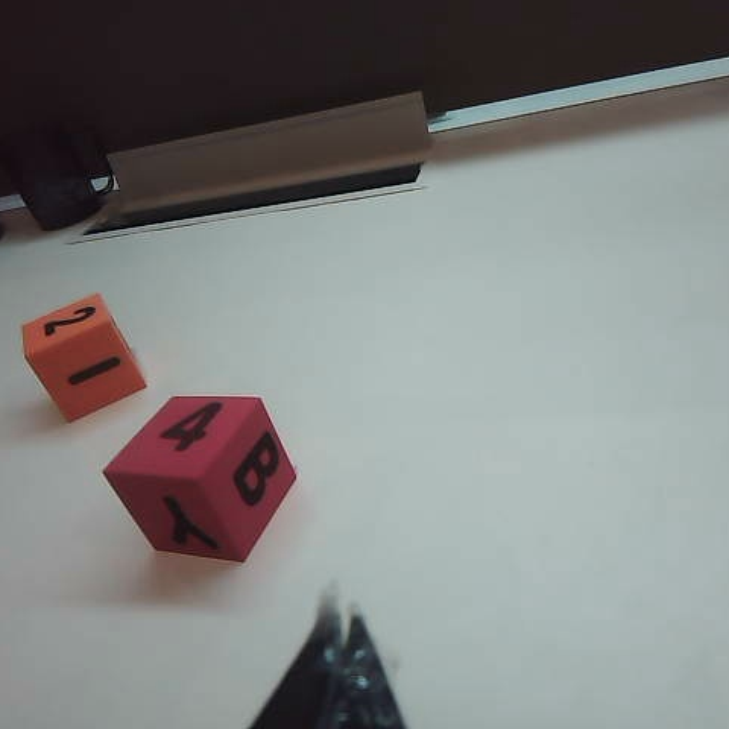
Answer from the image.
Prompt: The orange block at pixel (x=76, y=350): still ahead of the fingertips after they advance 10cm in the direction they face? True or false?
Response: true

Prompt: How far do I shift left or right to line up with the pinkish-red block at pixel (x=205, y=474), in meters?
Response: 0.074m left

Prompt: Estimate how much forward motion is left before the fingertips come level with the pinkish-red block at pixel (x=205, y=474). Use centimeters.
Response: about 14.7cm

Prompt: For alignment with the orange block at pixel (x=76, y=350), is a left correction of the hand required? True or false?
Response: true

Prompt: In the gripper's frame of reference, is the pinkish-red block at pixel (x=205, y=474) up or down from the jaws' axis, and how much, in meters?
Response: 0.100m down

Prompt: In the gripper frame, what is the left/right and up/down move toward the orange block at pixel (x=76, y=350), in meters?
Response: 0.194m left and 0.127m down

